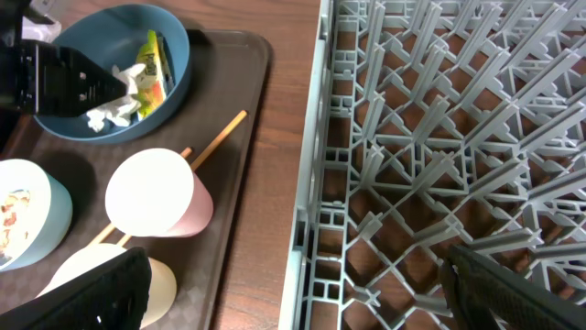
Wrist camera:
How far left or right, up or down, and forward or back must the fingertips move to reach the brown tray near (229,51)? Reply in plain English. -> The brown tray is 86 mm to the left, 42 mm up and 360 mm forward.
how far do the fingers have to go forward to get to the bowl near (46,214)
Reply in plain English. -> 176 mm.
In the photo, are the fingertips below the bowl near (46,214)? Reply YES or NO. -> YES.
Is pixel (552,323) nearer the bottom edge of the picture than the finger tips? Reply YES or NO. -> YES.
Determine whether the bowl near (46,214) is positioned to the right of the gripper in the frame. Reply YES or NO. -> NO
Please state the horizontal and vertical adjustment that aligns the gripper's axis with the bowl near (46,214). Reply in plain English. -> The in-plane displacement from the gripper axis to the bowl near (46,214) amounts to 248 mm to the left and 100 mm down.
